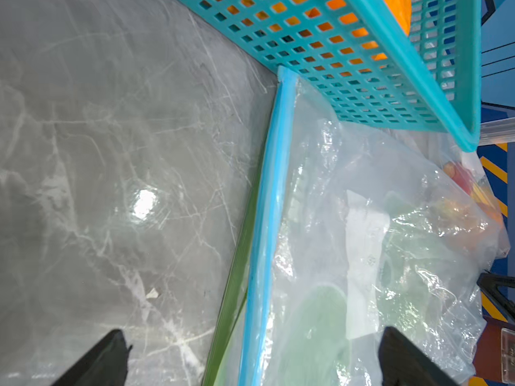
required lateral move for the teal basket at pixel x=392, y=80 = right
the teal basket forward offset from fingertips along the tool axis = 114 millimeters
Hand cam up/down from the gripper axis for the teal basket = up
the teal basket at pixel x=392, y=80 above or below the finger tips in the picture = above
